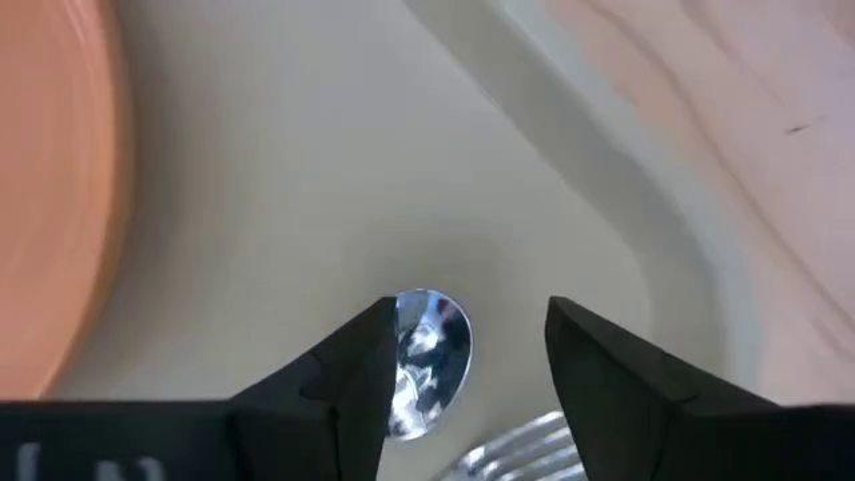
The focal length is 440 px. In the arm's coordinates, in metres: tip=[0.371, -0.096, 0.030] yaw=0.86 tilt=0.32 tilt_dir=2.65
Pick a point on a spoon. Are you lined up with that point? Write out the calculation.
Spoon: pixel (425, 360)
Where the gripper would land: (469, 298)
Error right in the image ≈ -0.014 m
Error up in the image ≈ -0.019 m
Image right, in the arm's axes = (cos(yaw), sin(yaw)) = (cos(0.86), sin(0.86)) = (0.652, 0.758)
Image up, in the arm's axes = (-sin(yaw), cos(yaw)) = (-0.758, 0.652)
Move = error right × image right + error up × image up = -0.014 × (0.652, 0.758) + (-0.019) × (-0.758, 0.652) = (0.005, -0.023) m
Goal = tip + move = (0.371, -0.096) + (0.005, -0.023) = (0.376, -0.119) m
Length of the move = √(0.005² + (-0.023)²) = 0.024 m
Lined up (within 0.02 m)? 0.024 ≥ 0.02, so no
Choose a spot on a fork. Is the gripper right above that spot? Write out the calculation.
Fork: pixel (524, 448)
Where the gripper would land: (469, 298)
Error right in the image ≈ 0.018 m
Error up in the image ≈ -0.050 m
Image right, in the arm's axes = (cos(yaw), sin(yaw)) = (cos(0.86), sin(0.86)) = (0.652, 0.758)
Image up, in the arm's axes = (-sin(yaw), cos(yaw)) = (-0.758, 0.652)
Move = error right × image right + error up × image up = 0.018 × (0.652, 0.758) + (-0.050) × (-0.758, 0.652) = (0.050, -0.019) m
Goal = tip + move = (0.371, -0.096) + (0.050, -0.019) = (0.421, -0.115) m
Length of the move = √(0.050² + (-0.019)²) = 0.053 m
Lined up (within 0.02 m)? 0.053 ≥ 0.02, so no
